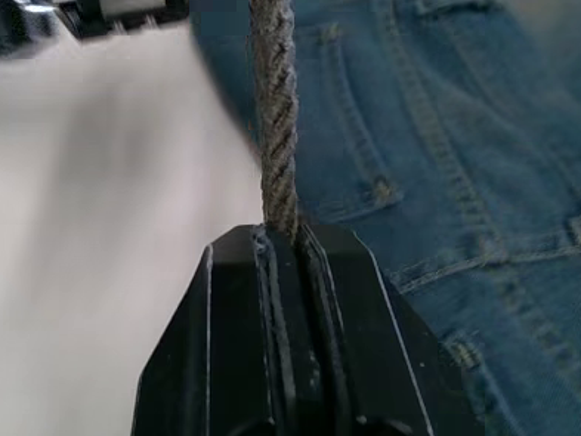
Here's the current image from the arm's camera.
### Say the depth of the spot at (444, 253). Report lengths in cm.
Maybe 26.5 centimeters.

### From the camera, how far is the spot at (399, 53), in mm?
About 341 millimeters from the camera.

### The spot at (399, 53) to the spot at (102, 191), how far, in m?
Roughly 0.188 meters.

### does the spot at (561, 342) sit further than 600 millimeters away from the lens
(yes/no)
No

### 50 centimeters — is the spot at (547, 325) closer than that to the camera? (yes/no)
Yes

